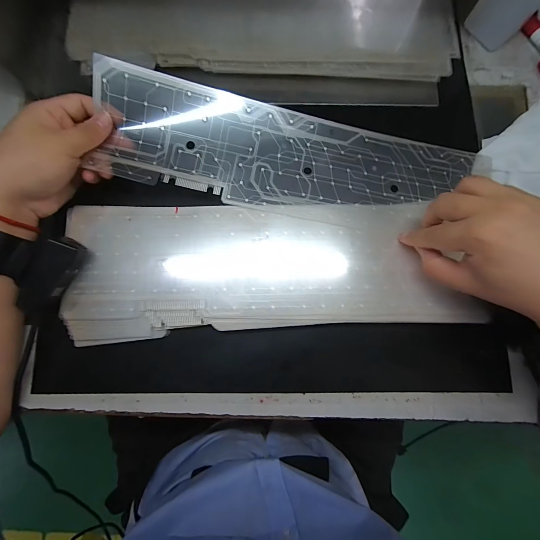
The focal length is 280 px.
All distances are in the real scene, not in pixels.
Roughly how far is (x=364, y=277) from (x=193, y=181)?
0.652 ft

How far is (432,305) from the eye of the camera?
0.280m

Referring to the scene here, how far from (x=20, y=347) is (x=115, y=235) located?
13.5cm

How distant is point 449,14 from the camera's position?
1.124ft

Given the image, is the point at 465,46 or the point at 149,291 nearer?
the point at 149,291

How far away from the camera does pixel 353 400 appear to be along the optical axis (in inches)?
11.11

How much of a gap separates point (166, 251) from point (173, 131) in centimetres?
12.6

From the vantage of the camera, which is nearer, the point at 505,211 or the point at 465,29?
the point at 505,211

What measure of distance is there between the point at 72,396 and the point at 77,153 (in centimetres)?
23.7

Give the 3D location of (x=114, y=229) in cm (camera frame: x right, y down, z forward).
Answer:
(-15.8, -4.1, 28.7)

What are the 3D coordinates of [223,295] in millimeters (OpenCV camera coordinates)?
(-45, 25, 276)

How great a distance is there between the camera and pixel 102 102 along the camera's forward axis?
0.280 meters

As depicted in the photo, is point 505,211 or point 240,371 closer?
point 505,211

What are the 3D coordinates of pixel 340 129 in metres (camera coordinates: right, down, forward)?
(0.076, -0.151, 0.305)

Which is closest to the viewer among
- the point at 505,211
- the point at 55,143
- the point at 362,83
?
the point at 505,211

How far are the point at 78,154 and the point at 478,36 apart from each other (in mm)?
478

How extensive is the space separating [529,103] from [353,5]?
0.246 metres

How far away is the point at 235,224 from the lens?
28.7 centimetres

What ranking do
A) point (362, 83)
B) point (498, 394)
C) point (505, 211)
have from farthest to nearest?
1. point (362, 83)
2. point (498, 394)
3. point (505, 211)

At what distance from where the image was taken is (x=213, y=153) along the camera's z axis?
0.969 feet

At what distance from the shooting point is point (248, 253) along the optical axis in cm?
28.3

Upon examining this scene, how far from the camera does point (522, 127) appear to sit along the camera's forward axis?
1.003 ft

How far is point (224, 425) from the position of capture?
453mm
